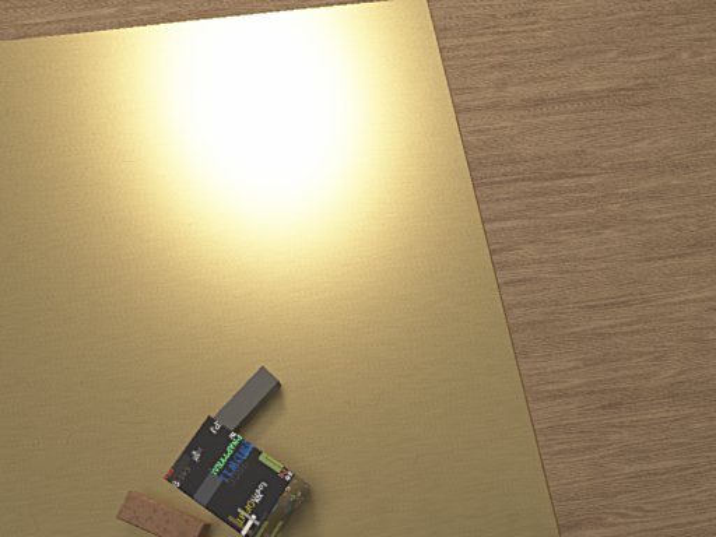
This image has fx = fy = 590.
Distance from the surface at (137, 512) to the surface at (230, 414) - 7.9cm
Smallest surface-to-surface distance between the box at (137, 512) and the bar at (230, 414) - 3.9cm
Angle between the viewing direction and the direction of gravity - 23°
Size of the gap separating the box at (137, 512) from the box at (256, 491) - 1.6cm
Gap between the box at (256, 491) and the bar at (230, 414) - 0.6cm
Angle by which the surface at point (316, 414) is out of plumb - 90°
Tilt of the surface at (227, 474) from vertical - 90°
